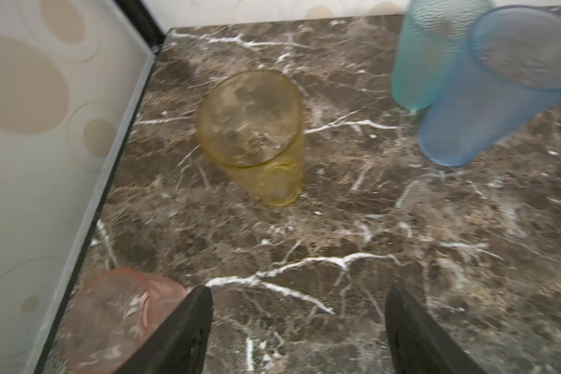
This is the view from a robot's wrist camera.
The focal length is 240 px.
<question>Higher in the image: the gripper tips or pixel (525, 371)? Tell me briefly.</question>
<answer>The gripper tips are higher in the image.</answer>
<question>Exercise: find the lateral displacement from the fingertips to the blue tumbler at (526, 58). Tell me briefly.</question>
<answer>Best guess: 0.201 metres to the right.</answer>
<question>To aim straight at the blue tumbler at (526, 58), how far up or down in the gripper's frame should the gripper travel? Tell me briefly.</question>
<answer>You need 0.070 metres up.</answer>
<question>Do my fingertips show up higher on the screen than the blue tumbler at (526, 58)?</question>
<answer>No.</answer>
